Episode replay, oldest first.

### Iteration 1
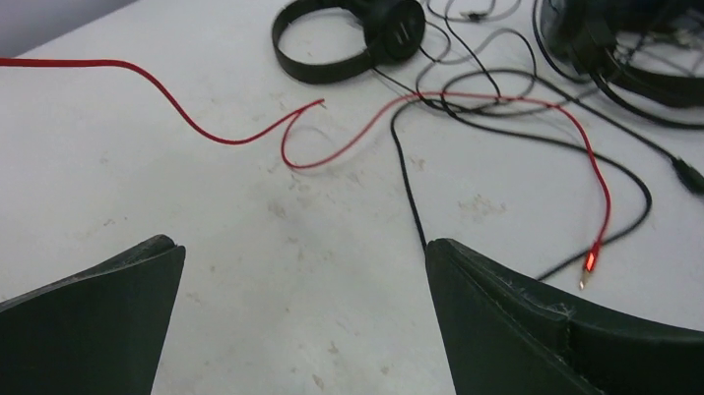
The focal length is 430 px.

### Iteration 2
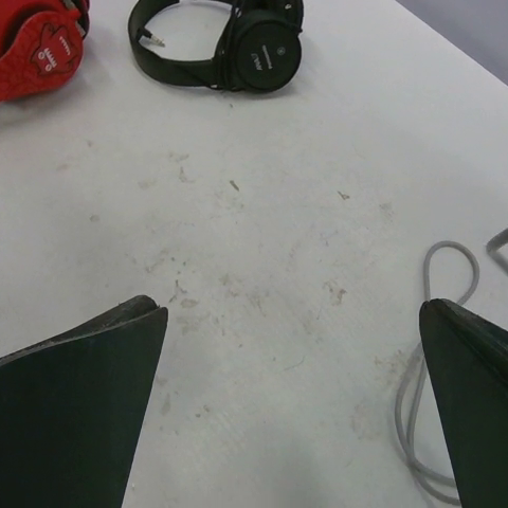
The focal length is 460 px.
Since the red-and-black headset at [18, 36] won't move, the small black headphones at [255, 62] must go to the left in the image to meet it.
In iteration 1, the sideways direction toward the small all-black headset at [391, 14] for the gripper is right.
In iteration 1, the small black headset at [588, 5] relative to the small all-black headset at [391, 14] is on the right.
